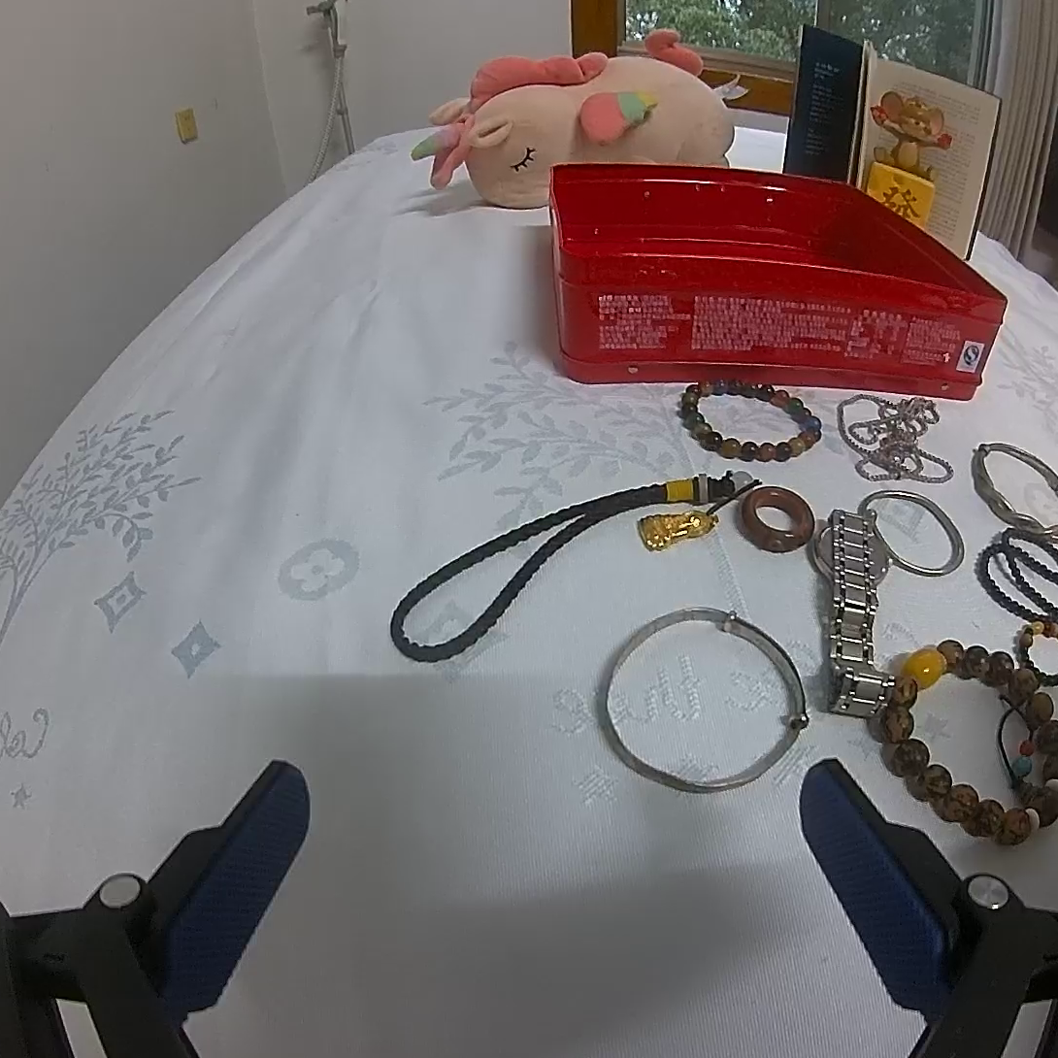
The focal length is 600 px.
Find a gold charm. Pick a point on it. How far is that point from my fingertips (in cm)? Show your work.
Where the fingertips would meet: pixel (553, 760), depth: about 13.1 cm
Gold charm: pixel (662, 529), depth: about 21.7 cm
Forward = object depth - fingertip depth = 21.7 - 13.1 = 8.6 cm
Right of the fingertips: about 4.0 cm
Down from the fingertips: about -6.3 cm
Total distance = sqrt(forward^2 + right^2 + down^2) = sqrt(8.6^2 + 4.0^2 + (-6.3)^2) = 11.4 cm
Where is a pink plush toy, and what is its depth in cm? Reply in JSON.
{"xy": [528, 116], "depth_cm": 38.7}
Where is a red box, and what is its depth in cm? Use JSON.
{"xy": [684, 270], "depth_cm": 22.9}
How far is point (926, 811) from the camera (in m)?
0.147
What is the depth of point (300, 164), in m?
1.383
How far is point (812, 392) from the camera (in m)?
0.273
